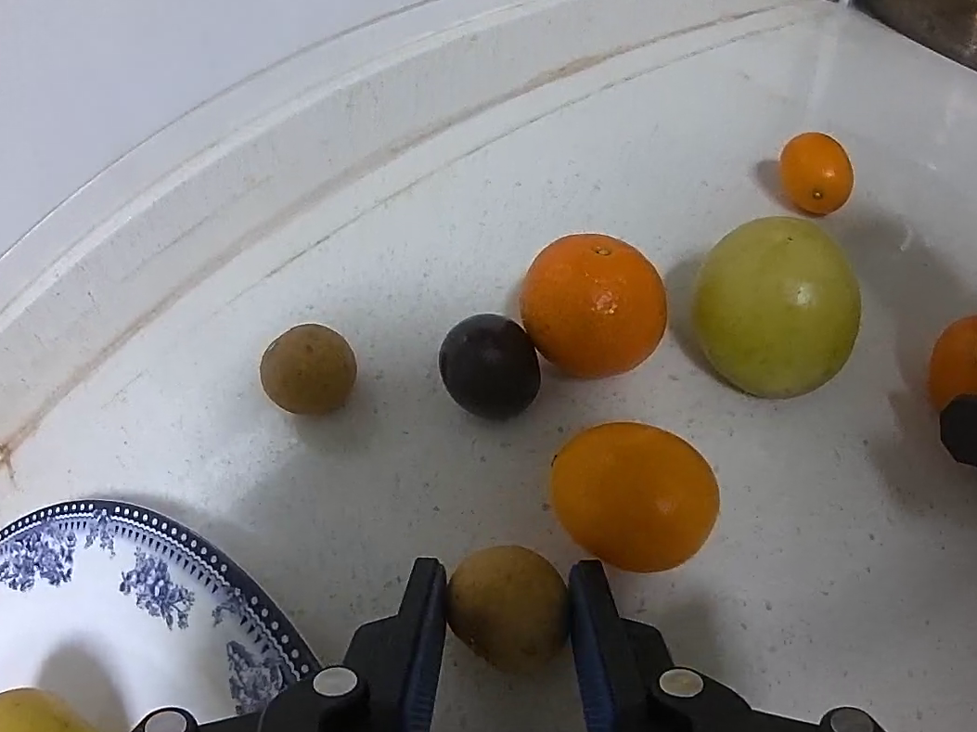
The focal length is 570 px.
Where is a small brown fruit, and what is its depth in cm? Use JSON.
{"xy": [508, 609], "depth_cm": 11.1}
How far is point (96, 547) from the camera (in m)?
0.135
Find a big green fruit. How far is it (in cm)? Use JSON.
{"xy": [778, 301], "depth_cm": 12.3}
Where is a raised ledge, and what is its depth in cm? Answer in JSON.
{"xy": [327, 126], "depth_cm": 20.5}
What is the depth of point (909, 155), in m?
0.218
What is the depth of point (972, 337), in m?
0.121
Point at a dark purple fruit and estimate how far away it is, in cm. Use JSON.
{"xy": [490, 365], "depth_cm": 14.1}
